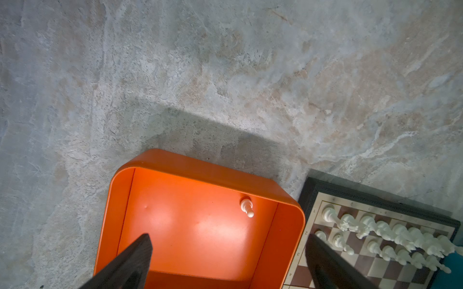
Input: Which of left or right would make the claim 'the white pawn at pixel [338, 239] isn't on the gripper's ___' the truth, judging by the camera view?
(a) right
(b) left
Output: (b)
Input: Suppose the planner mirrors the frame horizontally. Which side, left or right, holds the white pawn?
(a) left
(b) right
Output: (a)
